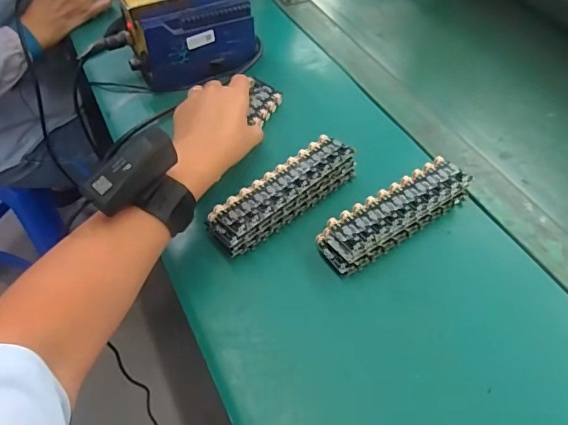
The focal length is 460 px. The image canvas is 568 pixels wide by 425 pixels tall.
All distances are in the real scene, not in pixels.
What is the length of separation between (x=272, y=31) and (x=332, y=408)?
0.531 meters

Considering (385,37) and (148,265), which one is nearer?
(148,265)

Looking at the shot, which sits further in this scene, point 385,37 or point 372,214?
point 385,37

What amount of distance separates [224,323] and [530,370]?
253 mm

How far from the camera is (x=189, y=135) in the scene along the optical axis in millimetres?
433

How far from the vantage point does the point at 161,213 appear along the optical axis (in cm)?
36.3

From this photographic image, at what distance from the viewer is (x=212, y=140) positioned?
0.428 meters

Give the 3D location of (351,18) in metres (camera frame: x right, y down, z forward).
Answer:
(0.103, -0.298, 0.706)

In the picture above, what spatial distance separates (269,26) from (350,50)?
0.431 feet

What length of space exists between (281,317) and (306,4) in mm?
527

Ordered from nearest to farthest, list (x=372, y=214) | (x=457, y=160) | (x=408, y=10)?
(x=372, y=214) < (x=457, y=160) < (x=408, y=10)

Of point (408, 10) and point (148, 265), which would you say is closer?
point (148, 265)

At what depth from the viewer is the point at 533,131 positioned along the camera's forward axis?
0.548 meters

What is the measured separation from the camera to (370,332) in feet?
1.281

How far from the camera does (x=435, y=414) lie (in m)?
0.349

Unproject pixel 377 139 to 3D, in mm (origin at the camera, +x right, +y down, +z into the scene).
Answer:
(109, -85, 540)

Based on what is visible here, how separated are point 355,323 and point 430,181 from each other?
0.549ft

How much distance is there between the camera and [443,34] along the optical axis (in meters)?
0.709

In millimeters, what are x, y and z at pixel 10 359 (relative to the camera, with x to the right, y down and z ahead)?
(-150, 81, 253)

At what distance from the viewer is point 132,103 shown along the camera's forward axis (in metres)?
0.583

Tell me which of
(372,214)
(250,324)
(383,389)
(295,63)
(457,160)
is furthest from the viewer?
(295,63)

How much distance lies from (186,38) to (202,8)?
4.0 cm

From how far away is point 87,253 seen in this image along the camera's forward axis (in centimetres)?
31.9
